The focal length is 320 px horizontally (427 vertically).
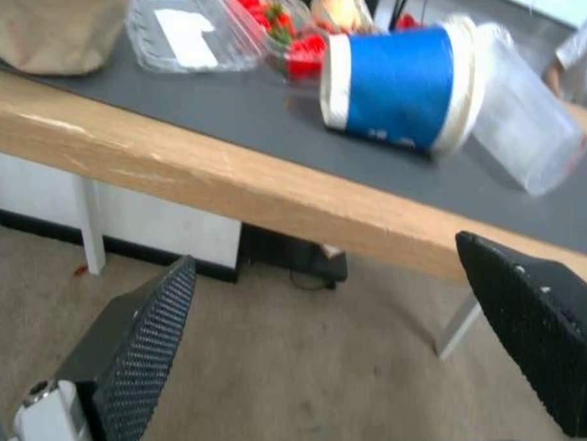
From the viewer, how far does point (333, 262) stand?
120.1cm

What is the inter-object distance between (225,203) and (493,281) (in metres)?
0.139

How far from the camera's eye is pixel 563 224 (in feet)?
0.850

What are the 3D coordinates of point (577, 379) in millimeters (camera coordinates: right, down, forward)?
(62, 26, 66)

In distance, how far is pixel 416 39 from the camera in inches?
9.39

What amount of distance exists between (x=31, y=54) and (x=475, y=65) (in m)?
0.287

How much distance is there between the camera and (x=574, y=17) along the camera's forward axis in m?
2.299

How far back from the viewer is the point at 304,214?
0.619 feet

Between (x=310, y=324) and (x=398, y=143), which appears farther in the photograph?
(x=310, y=324)

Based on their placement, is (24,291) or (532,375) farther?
(24,291)

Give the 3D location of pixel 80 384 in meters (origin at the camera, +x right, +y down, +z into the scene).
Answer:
(-0.046, 0.026, 0.067)

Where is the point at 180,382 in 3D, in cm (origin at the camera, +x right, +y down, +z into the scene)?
(-30.1, 32.8, 83.7)

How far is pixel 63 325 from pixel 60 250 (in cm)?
23.8

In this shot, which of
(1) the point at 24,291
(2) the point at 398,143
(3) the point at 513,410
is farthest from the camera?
(3) the point at 513,410

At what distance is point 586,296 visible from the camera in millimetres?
74

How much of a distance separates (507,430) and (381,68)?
1180mm

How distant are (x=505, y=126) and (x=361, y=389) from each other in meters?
0.816

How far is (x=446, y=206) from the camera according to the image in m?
0.227

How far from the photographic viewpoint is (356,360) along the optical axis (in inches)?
40.52

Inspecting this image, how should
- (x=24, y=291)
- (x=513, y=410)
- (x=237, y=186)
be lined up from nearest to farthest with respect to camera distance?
1. (x=237, y=186)
2. (x=24, y=291)
3. (x=513, y=410)

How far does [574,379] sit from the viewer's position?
0.067m

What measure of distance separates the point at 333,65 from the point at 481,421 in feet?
3.703
